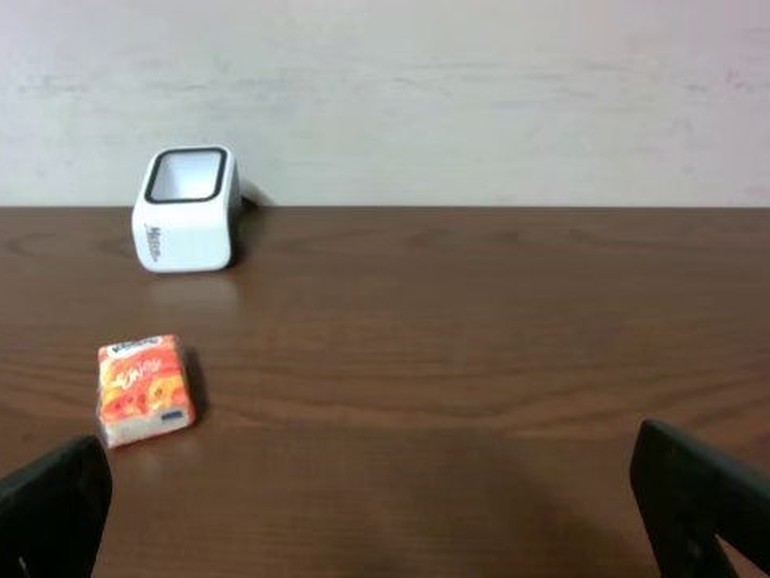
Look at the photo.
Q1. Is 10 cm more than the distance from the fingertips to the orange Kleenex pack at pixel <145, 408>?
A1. no

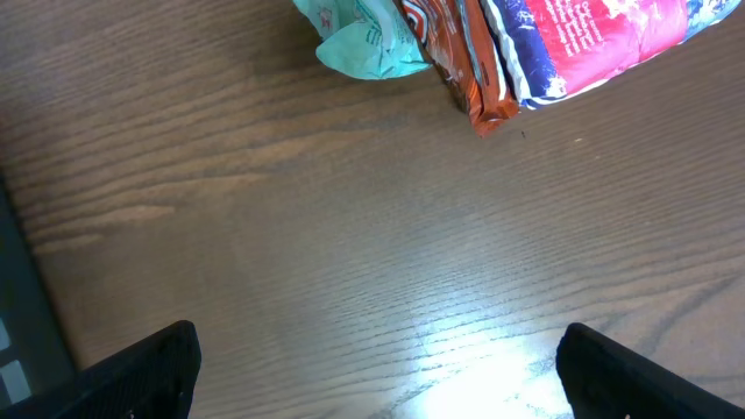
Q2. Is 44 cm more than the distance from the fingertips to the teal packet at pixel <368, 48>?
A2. yes

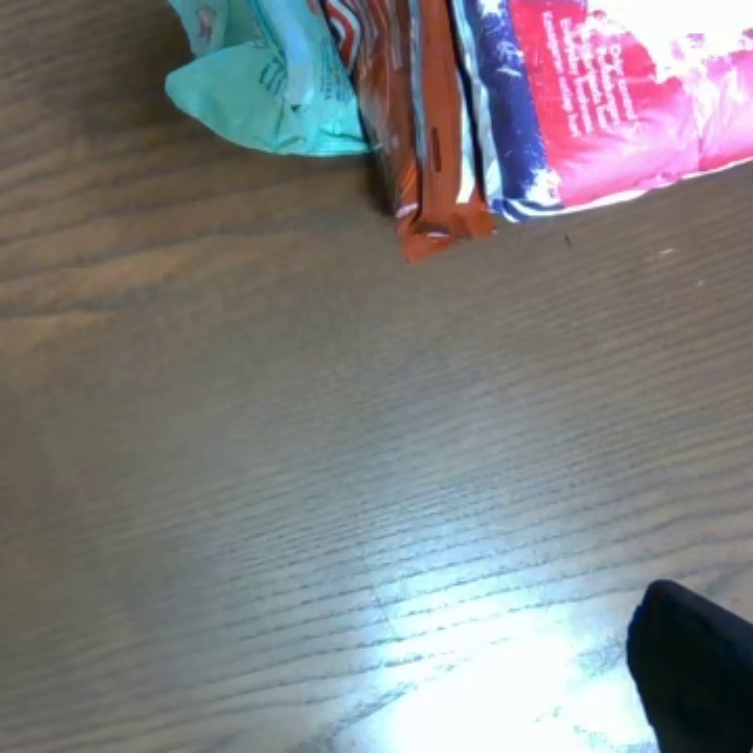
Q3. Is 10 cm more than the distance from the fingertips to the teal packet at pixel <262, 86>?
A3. no

